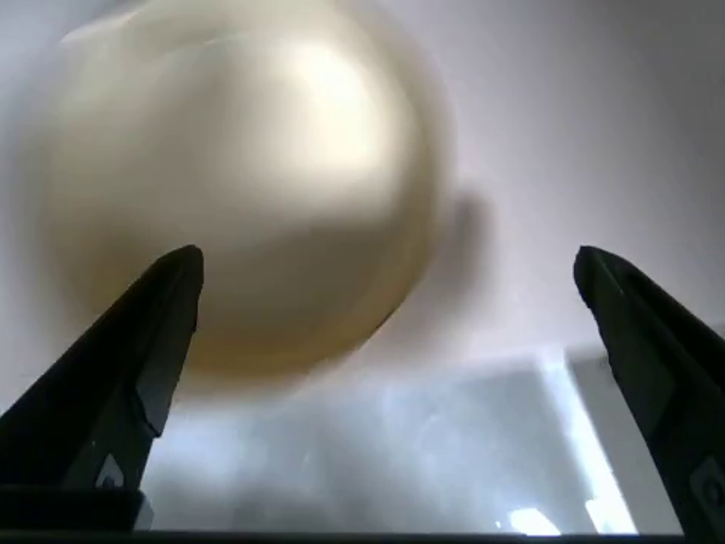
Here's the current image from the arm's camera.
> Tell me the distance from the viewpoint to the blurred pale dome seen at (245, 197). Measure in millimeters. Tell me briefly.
The distance from the camera to the blurred pale dome seen at (245, 197) is 210 millimeters.
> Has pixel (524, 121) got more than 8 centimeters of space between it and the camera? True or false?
True.
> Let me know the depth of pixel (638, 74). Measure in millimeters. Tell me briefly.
Relative to the camera, pixel (638, 74) sits at a depth of 202 millimeters.
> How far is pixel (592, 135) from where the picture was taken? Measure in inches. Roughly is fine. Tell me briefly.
Pixel (592, 135) appears at a camera distance of 8 inches.
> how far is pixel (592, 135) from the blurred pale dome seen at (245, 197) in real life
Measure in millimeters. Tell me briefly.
The straight-line distance between the blurred pale dome seen at (245, 197) and pixel (592, 135) is 144 millimeters.
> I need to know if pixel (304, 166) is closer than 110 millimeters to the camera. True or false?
False.
